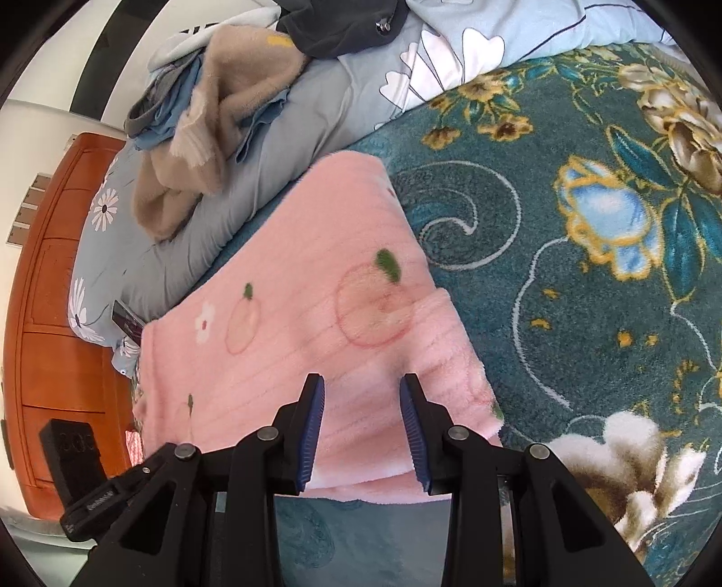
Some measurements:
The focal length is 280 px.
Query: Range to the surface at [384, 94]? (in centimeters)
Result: 18.5
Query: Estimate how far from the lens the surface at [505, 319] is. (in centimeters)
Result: 14.3
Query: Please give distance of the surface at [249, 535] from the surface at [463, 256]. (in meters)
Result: 0.170
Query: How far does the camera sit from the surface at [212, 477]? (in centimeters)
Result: 6.2
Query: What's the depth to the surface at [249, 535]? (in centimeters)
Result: 4.1
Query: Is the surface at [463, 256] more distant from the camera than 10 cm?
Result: yes
